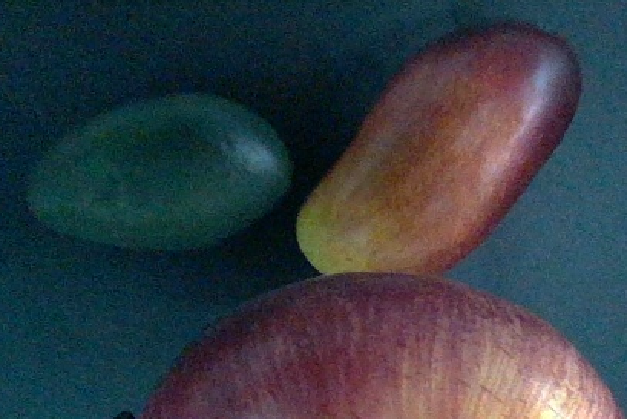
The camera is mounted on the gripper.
How long does the green avocado measure from end to end? -> roughly 9.7 cm
Would you mind estimating how wide the green avocado is? -> roughly 5.6 cm
What is the distance between the green avocado at [160, 172] and the apple at [367, 370], measured point to point? -> roughly 16.9 cm
How far off is the orange-red fruit from whoever took this picture? -> roughly 20.7 cm
Please report the distance between the lens and the green avocado. -> roughly 21.4 cm
